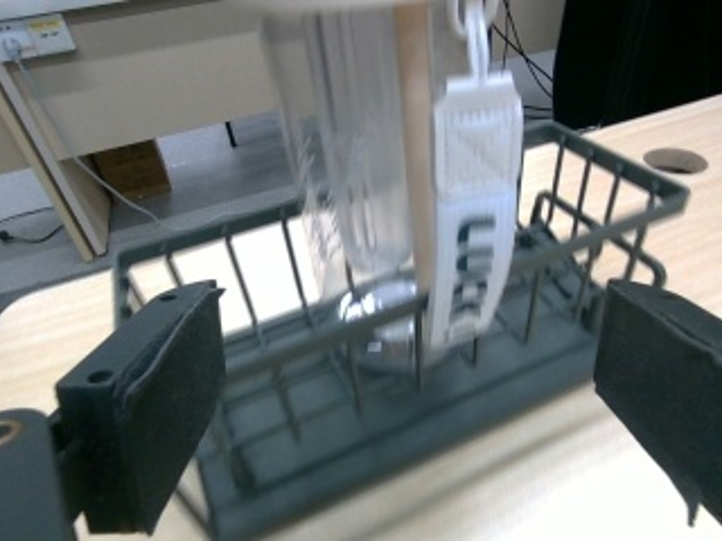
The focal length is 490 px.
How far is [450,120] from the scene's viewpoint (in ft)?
0.441

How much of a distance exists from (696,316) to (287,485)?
184 millimetres

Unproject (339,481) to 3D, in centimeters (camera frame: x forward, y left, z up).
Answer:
(21.7, 0.9, -9.4)

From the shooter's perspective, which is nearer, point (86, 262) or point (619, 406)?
point (619, 406)

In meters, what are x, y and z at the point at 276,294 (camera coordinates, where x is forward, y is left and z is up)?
(0.345, 0.059, -0.017)

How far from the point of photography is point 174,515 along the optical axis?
0.227 meters

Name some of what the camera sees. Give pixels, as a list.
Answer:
- bottle (368, 170)
- basket (617, 213)

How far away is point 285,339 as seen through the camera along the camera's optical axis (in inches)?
9.93

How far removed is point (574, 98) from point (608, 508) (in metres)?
1.552

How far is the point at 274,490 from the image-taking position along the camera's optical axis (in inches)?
8.40

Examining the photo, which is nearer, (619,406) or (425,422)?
(619,406)

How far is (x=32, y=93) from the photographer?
1.288 m

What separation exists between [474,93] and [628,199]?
321 millimetres

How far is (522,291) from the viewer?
0.273m

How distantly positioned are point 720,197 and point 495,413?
0.300 meters

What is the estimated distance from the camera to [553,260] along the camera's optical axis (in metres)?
0.197

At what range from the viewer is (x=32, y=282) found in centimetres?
150.1

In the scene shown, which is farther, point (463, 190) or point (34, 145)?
point (34, 145)
